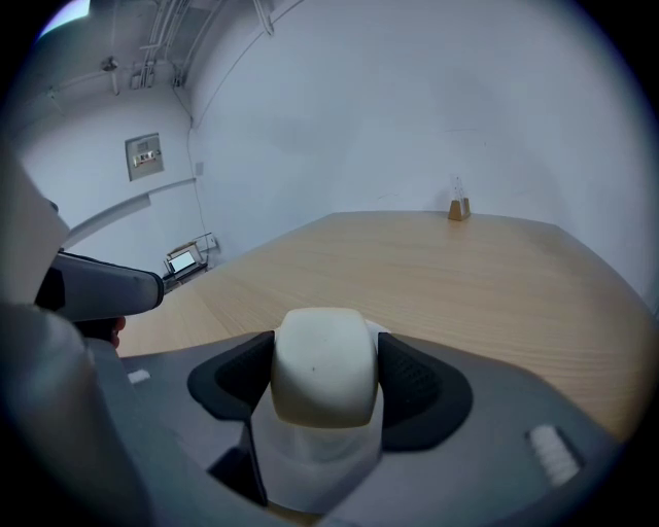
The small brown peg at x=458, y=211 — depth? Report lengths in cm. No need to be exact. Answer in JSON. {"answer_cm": 36}
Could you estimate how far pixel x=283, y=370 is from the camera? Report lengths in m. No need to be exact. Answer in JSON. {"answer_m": 0.07}
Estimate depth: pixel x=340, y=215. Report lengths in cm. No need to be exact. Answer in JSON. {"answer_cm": 65}
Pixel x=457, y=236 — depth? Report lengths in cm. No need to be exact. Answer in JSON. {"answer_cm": 29}
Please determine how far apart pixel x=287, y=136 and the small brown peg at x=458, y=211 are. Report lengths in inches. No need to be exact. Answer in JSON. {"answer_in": 33}
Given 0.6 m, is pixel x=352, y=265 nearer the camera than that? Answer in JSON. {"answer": true}
